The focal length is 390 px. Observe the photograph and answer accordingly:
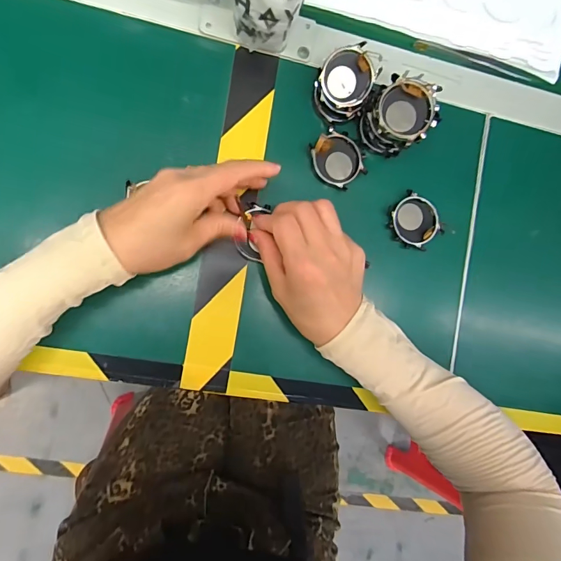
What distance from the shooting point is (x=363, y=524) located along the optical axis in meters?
1.223

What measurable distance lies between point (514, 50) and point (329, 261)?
0.316m

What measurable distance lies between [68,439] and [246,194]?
99.5 centimetres

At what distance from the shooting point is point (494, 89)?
1.287ft

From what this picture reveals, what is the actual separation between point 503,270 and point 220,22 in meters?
0.358

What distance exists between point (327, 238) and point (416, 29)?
0.251 m

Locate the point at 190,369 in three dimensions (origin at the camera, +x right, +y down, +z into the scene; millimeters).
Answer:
(-75, 75, 328)

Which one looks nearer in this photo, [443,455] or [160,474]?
[443,455]

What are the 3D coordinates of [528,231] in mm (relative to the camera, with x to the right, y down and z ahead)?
(246, -48, 388)

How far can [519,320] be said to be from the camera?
1.292ft

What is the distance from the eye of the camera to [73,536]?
17.90 inches

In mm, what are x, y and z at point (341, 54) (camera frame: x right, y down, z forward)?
(51, -190, 330)

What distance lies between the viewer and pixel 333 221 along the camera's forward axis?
0.303m

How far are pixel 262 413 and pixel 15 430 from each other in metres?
0.849

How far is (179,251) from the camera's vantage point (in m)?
0.276

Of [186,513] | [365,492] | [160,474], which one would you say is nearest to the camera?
[186,513]

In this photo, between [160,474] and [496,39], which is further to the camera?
[160,474]

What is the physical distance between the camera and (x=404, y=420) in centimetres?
32.8

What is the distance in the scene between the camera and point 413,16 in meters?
0.380

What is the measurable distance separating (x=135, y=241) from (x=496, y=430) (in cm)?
30.9

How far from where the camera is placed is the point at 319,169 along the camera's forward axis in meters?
0.347

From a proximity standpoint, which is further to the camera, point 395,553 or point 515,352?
point 395,553

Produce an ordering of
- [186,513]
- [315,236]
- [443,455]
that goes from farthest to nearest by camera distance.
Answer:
[186,513] > [443,455] > [315,236]
